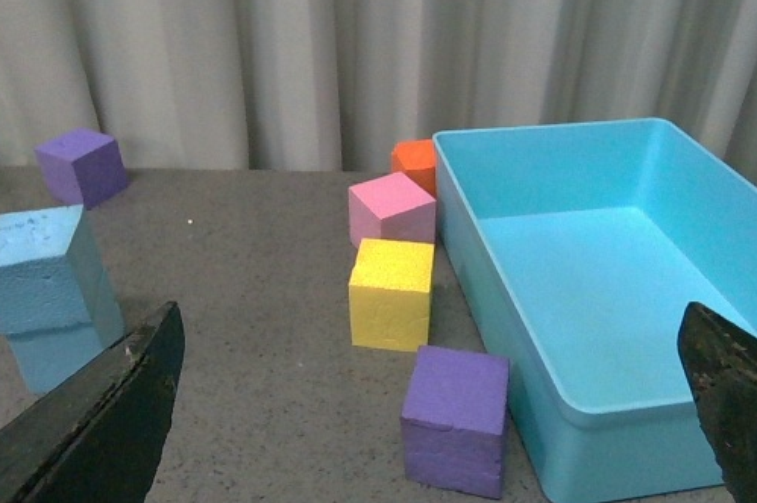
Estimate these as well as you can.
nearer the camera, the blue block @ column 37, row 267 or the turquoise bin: blue block
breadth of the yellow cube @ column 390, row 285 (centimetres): 5.8
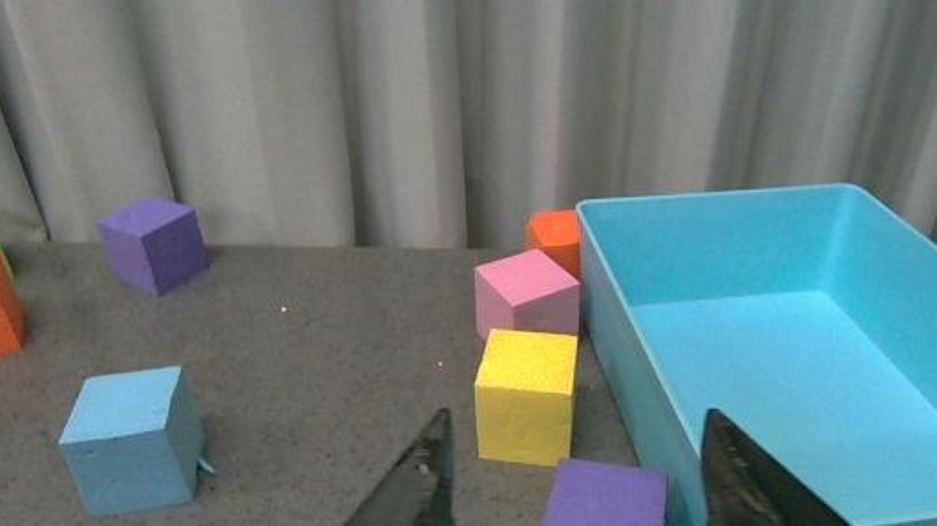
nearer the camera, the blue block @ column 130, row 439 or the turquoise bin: blue block
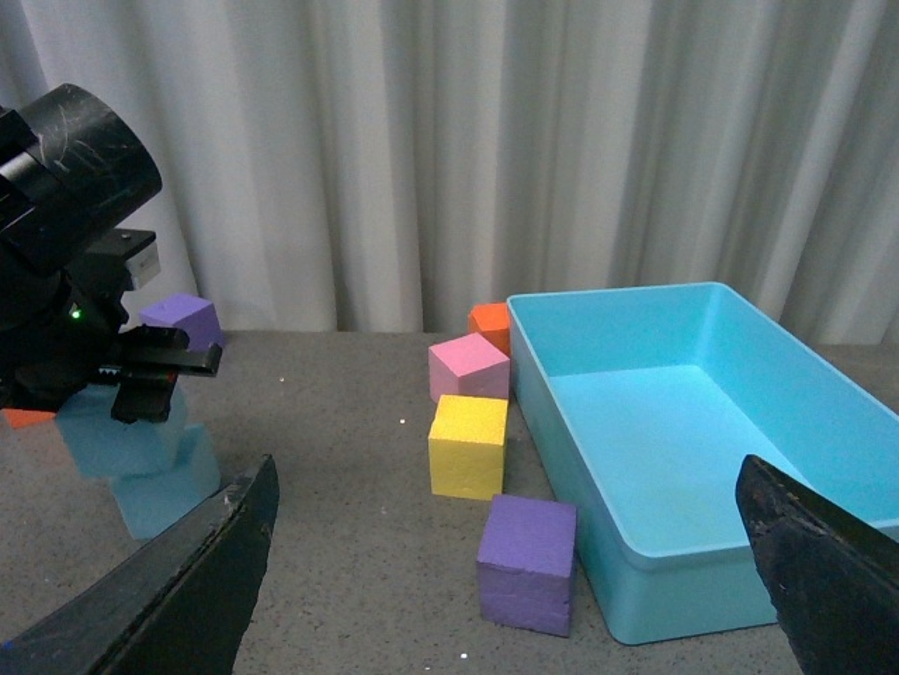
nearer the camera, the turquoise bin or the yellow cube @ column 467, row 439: yellow cube
